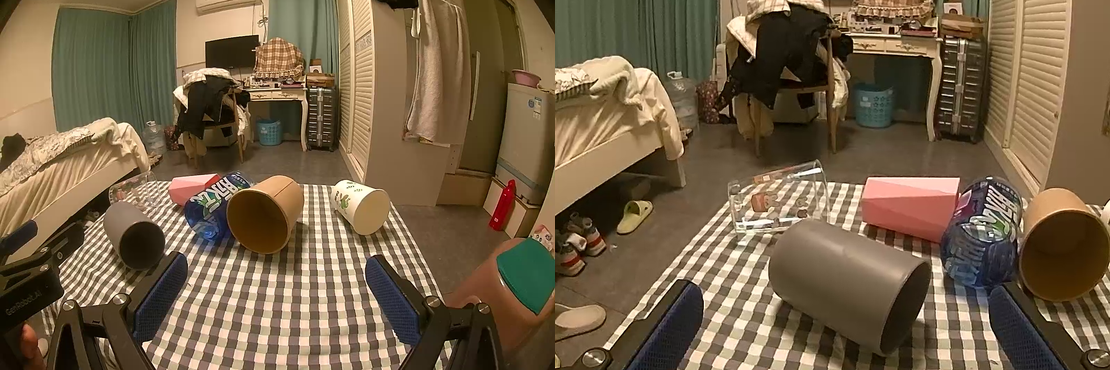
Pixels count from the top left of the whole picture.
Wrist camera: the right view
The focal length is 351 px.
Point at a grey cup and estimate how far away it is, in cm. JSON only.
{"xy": [849, 285], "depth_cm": 20.6}
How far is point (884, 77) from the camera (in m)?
2.59
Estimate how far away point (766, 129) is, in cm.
203.2
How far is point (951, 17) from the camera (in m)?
2.11
